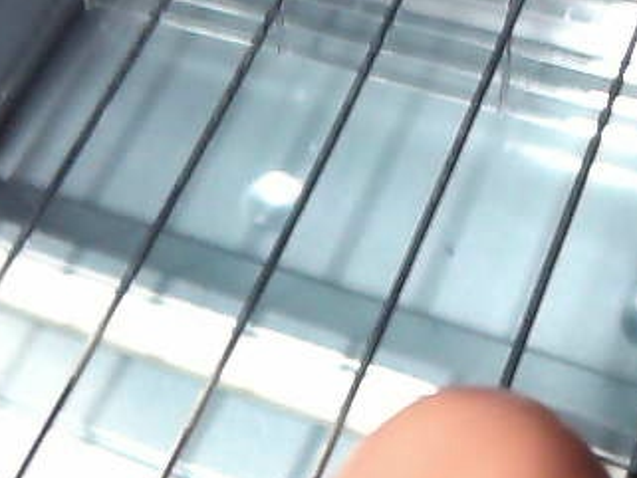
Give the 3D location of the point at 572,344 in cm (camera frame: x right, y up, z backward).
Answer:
(5.7, -2.4, -19.4)

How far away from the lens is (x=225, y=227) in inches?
9.00

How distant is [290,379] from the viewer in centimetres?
18.6

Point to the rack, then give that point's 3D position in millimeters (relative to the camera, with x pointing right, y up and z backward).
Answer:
(437, 197), at (28, 10, -209)

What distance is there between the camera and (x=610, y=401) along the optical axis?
18.3 cm

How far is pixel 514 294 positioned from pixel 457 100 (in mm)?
59

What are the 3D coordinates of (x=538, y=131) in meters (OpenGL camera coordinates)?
(0.056, 0.028, -0.224)

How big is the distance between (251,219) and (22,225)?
5.1 cm

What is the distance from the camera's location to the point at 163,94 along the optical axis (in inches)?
9.97

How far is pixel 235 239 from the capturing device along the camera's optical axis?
0.743ft

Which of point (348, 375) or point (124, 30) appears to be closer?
point (348, 375)

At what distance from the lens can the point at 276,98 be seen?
24.6 cm

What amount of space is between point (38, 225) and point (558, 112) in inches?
5.04

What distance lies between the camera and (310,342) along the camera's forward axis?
186 millimetres

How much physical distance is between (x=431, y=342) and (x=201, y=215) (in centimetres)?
7.2

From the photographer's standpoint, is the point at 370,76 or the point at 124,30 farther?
the point at 124,30

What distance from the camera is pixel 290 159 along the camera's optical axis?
9.29 inches

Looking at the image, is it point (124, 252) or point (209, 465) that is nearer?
point (209, 465)
